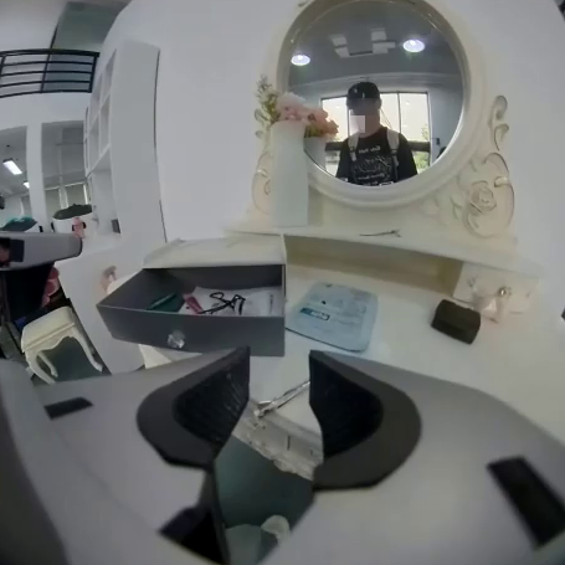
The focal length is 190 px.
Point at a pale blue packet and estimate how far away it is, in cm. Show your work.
Location: (330, 314)
Edge pixels: (298, 302), (372, 326)
Size in the image = √((372 − 298)² + (326 − 302)²) = 78 px
Real size ≈ 11.5 cm
Depth = focal length × real size / size in the image = 190 × 11.5 / 78 = 28.0 cm
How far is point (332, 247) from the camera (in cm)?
46.8
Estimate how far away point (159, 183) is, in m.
0.887
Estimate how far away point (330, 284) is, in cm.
34.2
